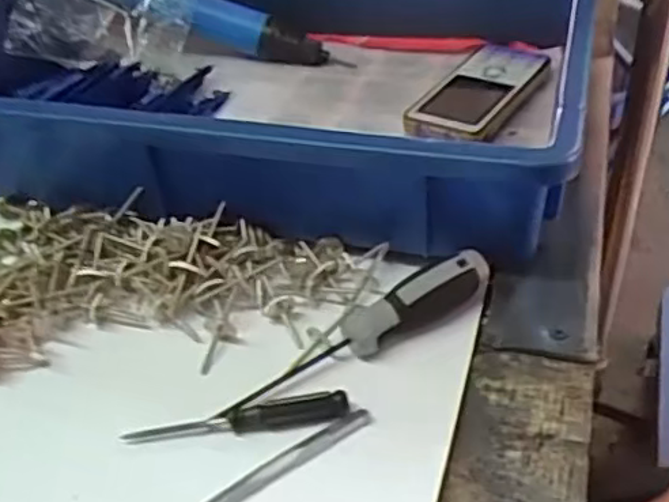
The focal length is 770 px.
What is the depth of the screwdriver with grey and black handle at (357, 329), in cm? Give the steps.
Opposite edges: (214, 417), (486, 261)
Actual span across the view ≈ 14.4 cm
Span in pixels = sqrt((486 - 214)^2 + (417 - 261)^2) = 314 px
Distance = focal length * actual span / span in pixels = 770 * 14.4 / 314 = 35.3 cm
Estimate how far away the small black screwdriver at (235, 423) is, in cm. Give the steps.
Opposite edges: (123, 441), (350, 403)
Actual span across the view ≈ 9.6 cm
Span in pixels = sqrt((350 - 123)^2 + (441 - 403)^2) = 230 px
Distance = focal length * actual span / span in pixels = 770 * 9.6 / 230 = 32.1 cm
